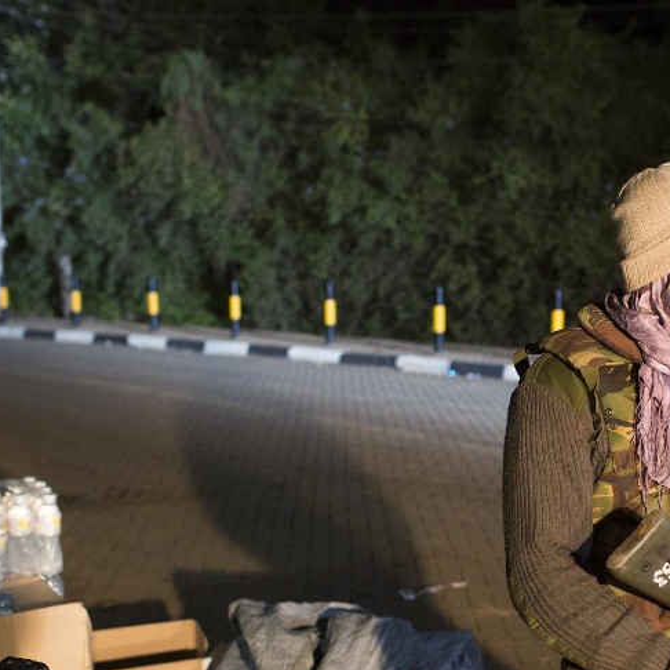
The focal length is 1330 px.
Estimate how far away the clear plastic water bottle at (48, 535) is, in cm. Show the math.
Endpoints: (46, 493), (49, 578)
Actual span ≈ 33.7 cm
Span in pixels = √((49 − 46)² + (578 − 493)²) = 85 px
Depth = focal length × actual span / span in pixels = 1330 × 33.7 / 85 = 527.3 cm
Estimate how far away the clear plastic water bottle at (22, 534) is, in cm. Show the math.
Endpoints: (18, 495), (21, 575)
Actual span ≈ 31.3 cm
Span in pixels = √((21 − 18)² + (575 − 495)²) = 80 px
Depth = focal length × actual span / span in pixels = 1330 × 31.3 / 80 = 520.4 cm
